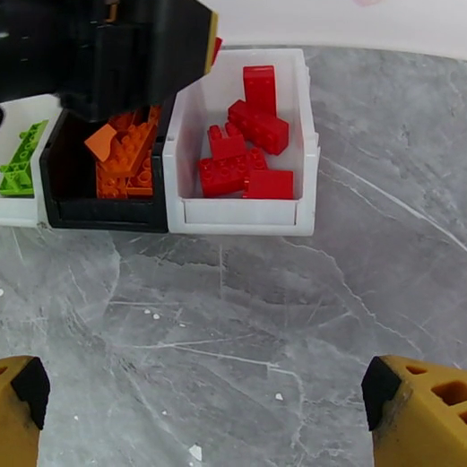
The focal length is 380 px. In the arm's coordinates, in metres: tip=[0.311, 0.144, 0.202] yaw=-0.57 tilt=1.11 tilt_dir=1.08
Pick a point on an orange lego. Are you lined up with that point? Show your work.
Orange lego: pixel (99, 142)
Spot straight below the gripper: (248, 414)
Gap right in the picture ≈ -0.128 m
Gap up in the picture ≈ 0.244 m
Picture right, in the arm's axes = (cos(yaw), sin(yaw)) = (cos(-0.57), sin(-0.57)) = (0.842, -0.540)
Picture up, in the arm's axes = (-sin(yaw), cos(yaw)) = (0.540, 0.842)
Move = gap right × picture right + gap up × picture up = -0.128 × (0.842, -0.540) + 0.244 × (0.540, 0.842) = (0.024, 0.275) m
New position = tip + move = (0.311, 0.144) + (0.024, 0.275) = (0.335, 0.419) m
Distance to move = √(0.024² + 0.275²) = 0.276 m
Lined up (within 0.02 m)? 0.276 ≥ 0.02, so no
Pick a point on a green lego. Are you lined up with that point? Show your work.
Green lego: pixel (17, 184)
Spot straight below the gripper: (248, 414)
Gap right in the picture ≈ -0.234 m
Gap up in the picture ≈ 0.222 m
Picture right, in the arm's axes = (cos(yaw), sin(yaw)) = (cos(-0.57), sin(-0.57)) = (0.842, -0.540)
Picture up, in the arm's axes = (-sin(yaw), cos(yaw)) = (0.540, 0.842)
Move = gap right × picture right + gap up × picture up = -0.234 × (0.842, -0.540) + 0.222 × (0.540, 0.842) = (-0.077, 0.313) m
New position = tip + move = (0.311, 0.144) + (-0.077, 0.313) = (0.234, 0.457) m
Distance to move = √((-0.077)² + 0.313²) = 0.322 m
Lined up (within 0.02 m)? 0.322 ≥ 0.02, so no
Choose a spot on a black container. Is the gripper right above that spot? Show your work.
Black container: pixel (74, 206)
Spot straight below the gripper: (248, 414)
Gap right in the picture ≈ -0.144 m
Gap up in the picture ≈ 0.175 m
Picture right, in the arm's axes = (cos(yaw), sin(yaw)) = (cos(-0.57), sin(-0.57)) = (0.842, -0.540)
Picture up, in the arm's axes = (-sin(yaw), cos(yaw)) = (0.540, 0.842)
Move = gap right × picture right + gap up × picture up = -0.144 × (0.842, -0.540) + 0.175 × (0.540, 0.842) = (-0.027, 0.225) m
New position = tip + move = (0.311, 0.144) + (-0.027, 0.225) = (0.284, 0.369) m
Distance to move = √((-0.027)² + 0.225²) = 0.227 m
Lined up (within 0.02 m)? 0.227 ≥ 0.02, so no
